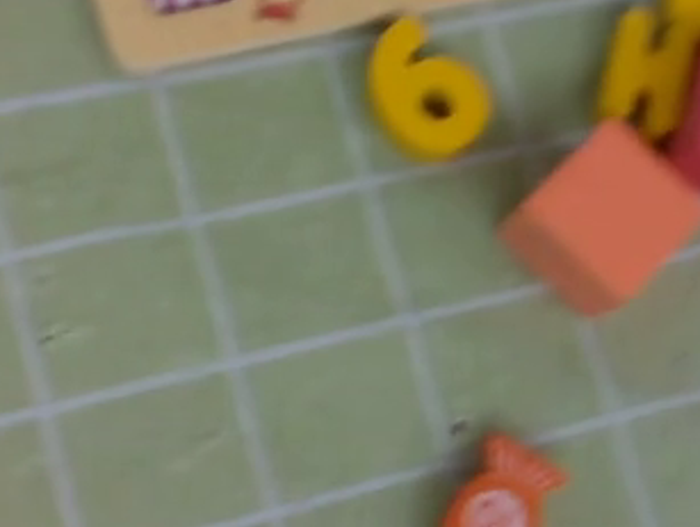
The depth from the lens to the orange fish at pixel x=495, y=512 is 357 millimetres.
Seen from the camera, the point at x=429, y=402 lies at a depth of 374 millimetres.
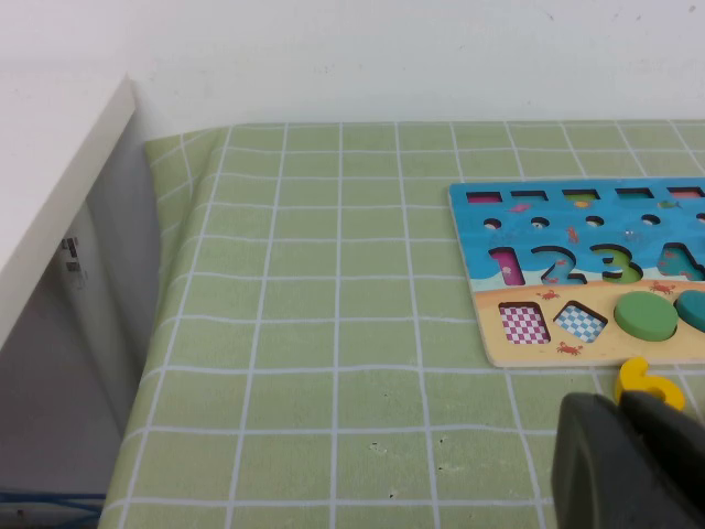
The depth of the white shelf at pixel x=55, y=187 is 462 millimetres.
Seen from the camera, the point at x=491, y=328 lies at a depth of 408 millimetres.
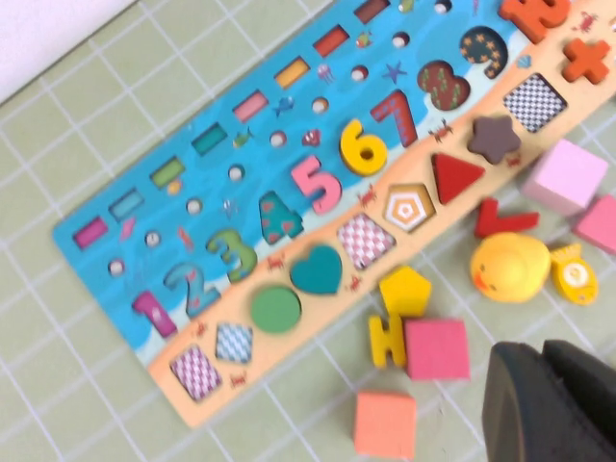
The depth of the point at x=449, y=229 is 427 millimetres.
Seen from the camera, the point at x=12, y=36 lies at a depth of 434 millimetres.
